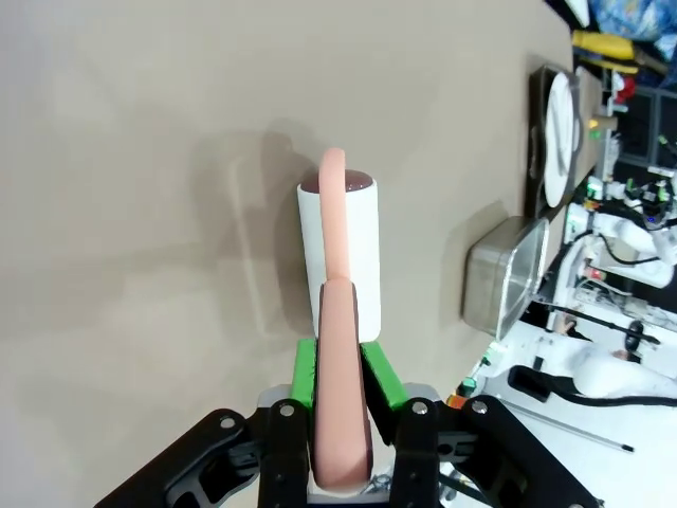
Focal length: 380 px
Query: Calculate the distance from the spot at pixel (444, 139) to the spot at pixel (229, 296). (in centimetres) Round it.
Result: 24 cm
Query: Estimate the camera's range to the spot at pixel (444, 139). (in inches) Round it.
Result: 13 in
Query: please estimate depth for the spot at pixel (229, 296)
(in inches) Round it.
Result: 8 in
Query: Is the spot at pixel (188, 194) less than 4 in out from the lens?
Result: no
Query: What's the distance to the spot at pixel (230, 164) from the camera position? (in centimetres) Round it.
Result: 19 cm
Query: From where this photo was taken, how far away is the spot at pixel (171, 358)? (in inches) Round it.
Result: 7 in
